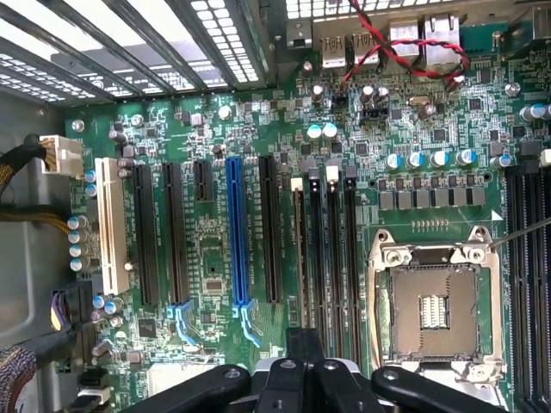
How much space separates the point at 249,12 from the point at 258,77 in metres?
0.066

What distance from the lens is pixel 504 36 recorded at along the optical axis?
191 millimetres

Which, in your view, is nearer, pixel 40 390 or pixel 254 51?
pixel 254 51

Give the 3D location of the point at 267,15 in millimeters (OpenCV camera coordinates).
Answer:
(-4, -95, 164)

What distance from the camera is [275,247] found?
0.207m

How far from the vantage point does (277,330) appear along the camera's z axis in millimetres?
216

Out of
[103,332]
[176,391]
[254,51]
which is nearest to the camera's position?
[176,391]

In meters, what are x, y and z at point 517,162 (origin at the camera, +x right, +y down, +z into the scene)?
(0.143, -0.028, 0.197)

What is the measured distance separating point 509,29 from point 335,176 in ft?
0.415

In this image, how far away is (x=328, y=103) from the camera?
208 millimetres

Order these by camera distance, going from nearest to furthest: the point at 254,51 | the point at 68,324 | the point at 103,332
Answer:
1. the point at 254,51
2. the point at 68,324
3. the point at 103,332

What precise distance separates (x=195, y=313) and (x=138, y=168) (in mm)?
101

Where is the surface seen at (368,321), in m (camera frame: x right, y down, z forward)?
(0.058, 0.069, 0.209)

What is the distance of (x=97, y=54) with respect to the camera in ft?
0.514

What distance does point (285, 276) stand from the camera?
0.214m

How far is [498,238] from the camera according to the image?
0.199 metres

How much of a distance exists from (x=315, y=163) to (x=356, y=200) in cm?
3.4

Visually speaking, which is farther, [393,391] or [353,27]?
[353,27]

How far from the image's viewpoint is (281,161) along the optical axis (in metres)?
0.212

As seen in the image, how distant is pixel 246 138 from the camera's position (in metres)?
0.214

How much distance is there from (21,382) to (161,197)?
118mm

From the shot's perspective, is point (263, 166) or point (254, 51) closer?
point (254, 51)

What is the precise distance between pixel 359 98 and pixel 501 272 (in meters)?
0.134
